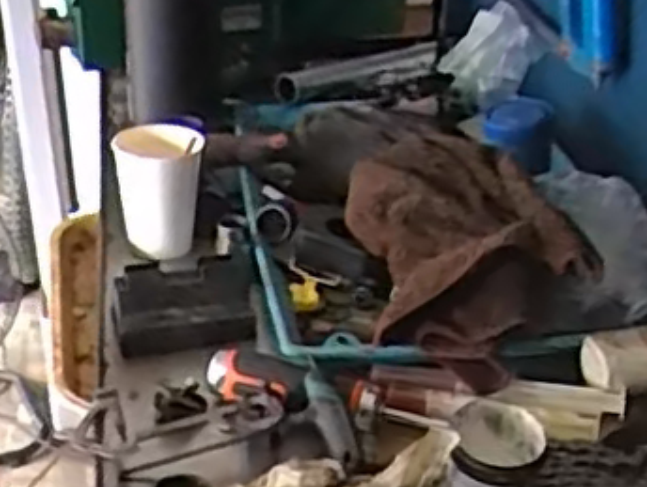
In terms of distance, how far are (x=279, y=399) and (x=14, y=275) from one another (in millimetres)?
1861

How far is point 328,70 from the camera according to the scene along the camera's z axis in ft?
3.795

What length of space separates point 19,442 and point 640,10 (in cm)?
159.8

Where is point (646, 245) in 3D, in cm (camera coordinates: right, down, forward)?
(22.6, 0.2, 77.7)

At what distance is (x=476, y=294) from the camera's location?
2.387 ft

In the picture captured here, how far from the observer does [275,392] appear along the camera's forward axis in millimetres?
694

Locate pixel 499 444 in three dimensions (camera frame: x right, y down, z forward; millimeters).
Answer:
(103, 118, 644)

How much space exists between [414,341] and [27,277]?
72.17 inches

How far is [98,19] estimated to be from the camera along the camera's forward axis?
111.4cm

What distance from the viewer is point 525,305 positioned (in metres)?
0.741

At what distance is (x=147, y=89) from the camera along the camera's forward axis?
3.701 ft

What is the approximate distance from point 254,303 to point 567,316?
22.2 centimetres

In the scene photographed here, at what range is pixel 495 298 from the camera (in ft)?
2.391

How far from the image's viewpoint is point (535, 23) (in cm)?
102.0

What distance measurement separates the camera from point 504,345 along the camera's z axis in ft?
2.396

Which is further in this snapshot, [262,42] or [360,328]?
[262,42]

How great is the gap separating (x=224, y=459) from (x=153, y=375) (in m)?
0.094

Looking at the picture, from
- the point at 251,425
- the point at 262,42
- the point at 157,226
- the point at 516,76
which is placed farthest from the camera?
the point at 262,42

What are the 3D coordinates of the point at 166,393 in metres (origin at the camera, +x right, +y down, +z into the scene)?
(-0.103, 0.099, 0.716)

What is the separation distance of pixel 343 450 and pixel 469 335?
12.1cm

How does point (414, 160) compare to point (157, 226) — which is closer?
point (414, 160)

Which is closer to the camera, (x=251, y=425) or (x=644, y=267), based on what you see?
(x=251, y=425)

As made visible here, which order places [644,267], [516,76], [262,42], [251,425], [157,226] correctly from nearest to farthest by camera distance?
[251,425], [644,267], [157,226], [516,76], [262,42]
